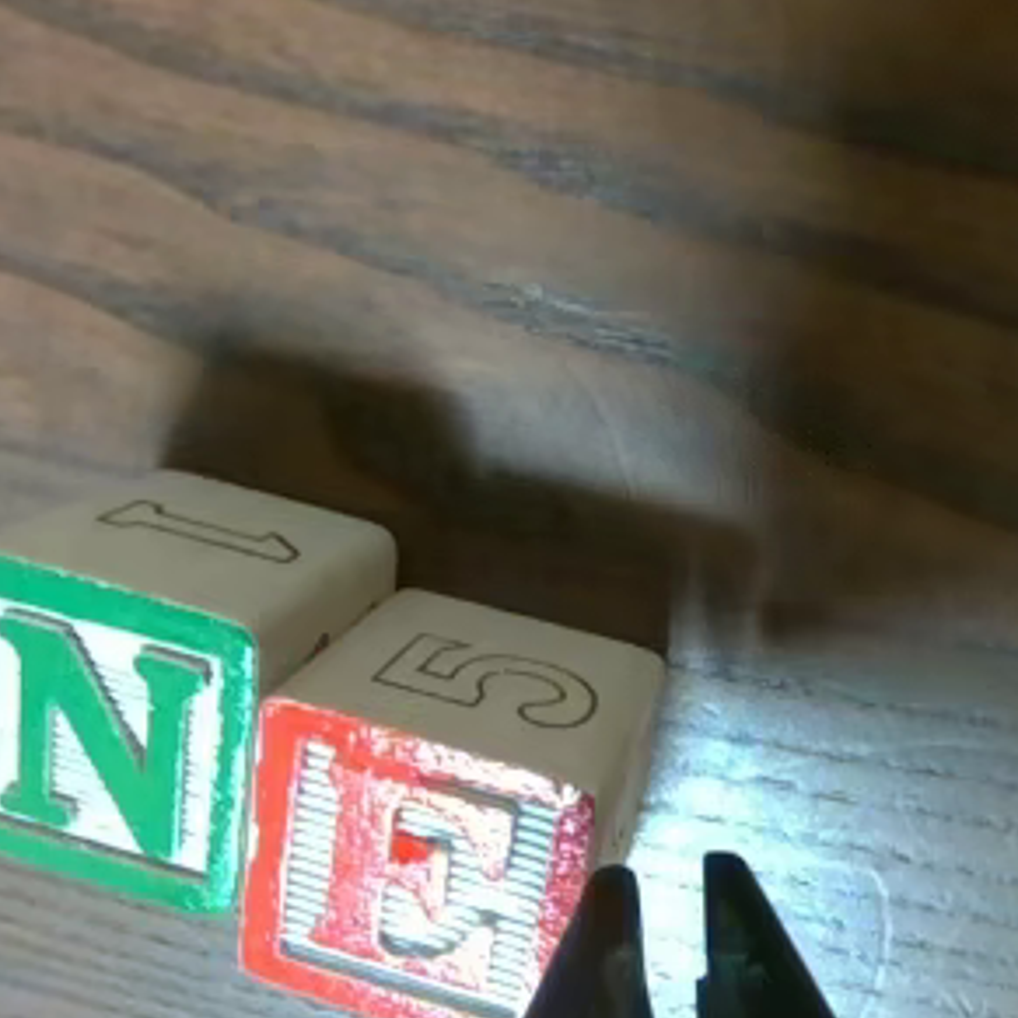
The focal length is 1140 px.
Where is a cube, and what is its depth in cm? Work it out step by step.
Position in the image: (453, 764)
Opposite edges: (257, 768), (601, 862)
Apparent size = sqrt((601 - 257)**2 + (862 - 768)**2) = 357 px
Actual size ~ 3.0 cm
Distance from the camera = focal length * actual size / apparent size = 1140 * 3.0 / 357 = 9.6 cm
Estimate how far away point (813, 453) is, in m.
0.11
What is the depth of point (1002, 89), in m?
0.10
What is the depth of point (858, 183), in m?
0.10
